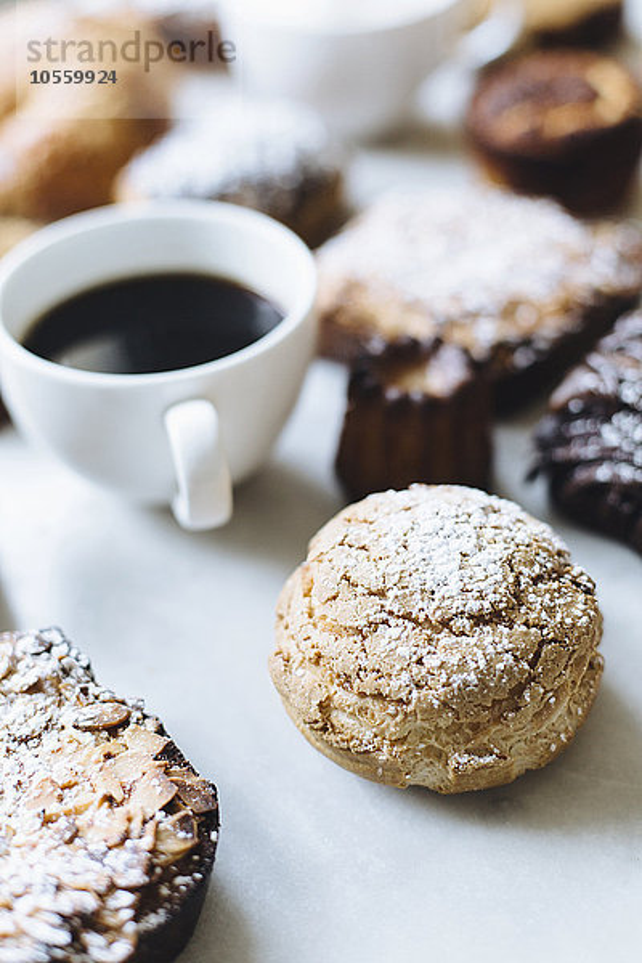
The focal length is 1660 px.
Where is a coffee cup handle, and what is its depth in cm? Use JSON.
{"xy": [198, 466], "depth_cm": 44.5}
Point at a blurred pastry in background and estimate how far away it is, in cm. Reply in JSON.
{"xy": [247, 164], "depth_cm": 57.6}
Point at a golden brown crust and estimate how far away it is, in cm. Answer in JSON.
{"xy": [437, 641], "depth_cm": 40.7}
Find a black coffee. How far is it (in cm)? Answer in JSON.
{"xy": [151, 325], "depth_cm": 48.8}
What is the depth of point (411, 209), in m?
0.573
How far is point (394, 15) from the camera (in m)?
0.619
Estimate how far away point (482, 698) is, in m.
0.401
